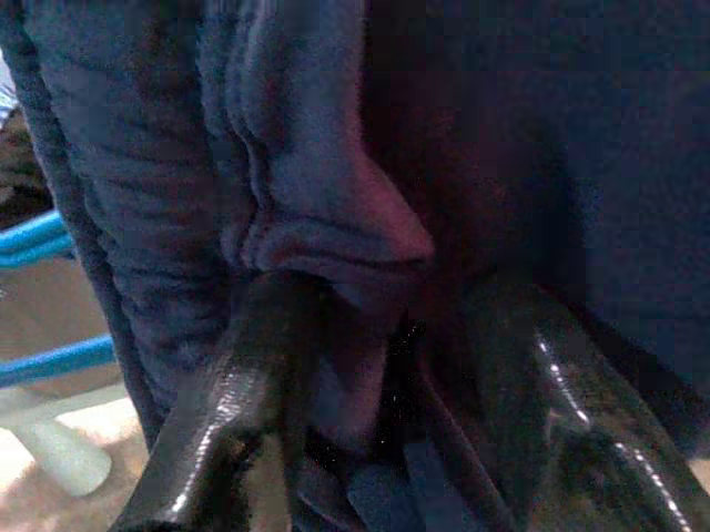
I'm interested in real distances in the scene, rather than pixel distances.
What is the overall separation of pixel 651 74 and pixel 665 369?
0.198ft

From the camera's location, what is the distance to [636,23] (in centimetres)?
7.0

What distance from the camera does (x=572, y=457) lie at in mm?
57

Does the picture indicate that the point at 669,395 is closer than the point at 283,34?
No

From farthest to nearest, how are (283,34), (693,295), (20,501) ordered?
(20,501), (693,295), (283,34)

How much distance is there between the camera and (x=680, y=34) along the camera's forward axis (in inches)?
2.77

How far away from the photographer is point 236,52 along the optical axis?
7.0cm

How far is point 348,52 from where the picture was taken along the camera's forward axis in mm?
64

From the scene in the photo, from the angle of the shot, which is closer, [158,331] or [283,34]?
[283,34]

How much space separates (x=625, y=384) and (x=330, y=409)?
0.199 feet

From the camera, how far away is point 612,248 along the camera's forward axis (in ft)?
0.287

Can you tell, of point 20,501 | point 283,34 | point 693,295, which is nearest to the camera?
point 283,34

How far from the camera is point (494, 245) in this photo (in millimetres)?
93

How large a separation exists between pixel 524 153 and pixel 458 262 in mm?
25

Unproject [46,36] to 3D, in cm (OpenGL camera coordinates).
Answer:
(-5.1, 3.7, -7.4)

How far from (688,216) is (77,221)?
11.7 cm

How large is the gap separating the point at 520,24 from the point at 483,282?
1.90 inches

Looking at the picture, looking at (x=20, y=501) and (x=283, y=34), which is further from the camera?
(x=20, y=501)

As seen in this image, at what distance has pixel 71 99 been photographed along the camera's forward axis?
0.255 ft

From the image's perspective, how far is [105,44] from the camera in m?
0.072

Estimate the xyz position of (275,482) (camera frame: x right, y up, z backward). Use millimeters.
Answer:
(-10, -29, -59)

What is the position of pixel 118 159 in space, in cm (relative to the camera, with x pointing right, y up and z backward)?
(-4.3, 1.9, -8.2)

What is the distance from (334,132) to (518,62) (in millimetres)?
35
